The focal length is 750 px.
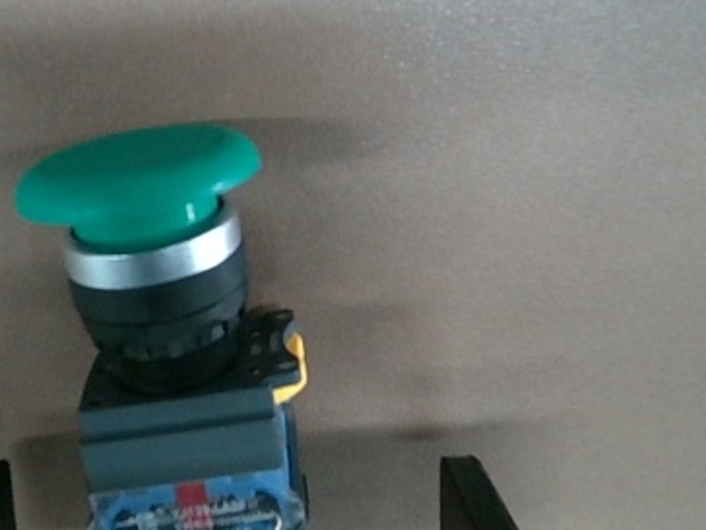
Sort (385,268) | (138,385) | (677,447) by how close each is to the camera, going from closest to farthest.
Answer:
1. (138,385)
2. (385,268)
3. (677,447)

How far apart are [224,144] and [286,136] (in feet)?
0.06

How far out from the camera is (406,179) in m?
0.14

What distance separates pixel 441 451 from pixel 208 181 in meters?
0.08

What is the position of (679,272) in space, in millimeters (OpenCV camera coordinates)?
(63, 1, 152)

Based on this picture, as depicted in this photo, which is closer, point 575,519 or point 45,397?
point 45,397

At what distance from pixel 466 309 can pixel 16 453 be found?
0.311 ft

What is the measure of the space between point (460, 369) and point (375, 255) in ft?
0.10

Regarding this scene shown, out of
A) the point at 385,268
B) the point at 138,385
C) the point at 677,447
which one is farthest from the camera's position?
the point at 677,447

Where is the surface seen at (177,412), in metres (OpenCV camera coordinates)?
(-0.028, 0.024, 0.121)

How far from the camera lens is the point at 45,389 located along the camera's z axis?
14.5cm

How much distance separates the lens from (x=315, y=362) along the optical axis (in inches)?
5.94

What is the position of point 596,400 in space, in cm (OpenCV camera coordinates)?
(4.9, 2.7, 16.0)

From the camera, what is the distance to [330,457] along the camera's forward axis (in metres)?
0.16

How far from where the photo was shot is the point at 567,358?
15.6 centimetres

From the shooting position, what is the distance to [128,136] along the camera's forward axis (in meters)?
0.13

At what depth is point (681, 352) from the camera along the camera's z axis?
158 millimetres

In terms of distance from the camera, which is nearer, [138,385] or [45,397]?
[138,385]

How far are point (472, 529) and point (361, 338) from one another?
39 millimetres

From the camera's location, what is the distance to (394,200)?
141 millimetres

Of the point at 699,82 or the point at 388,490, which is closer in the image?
the point at 699,82

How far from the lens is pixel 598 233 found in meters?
0.15

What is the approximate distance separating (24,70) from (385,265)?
75 millimetres
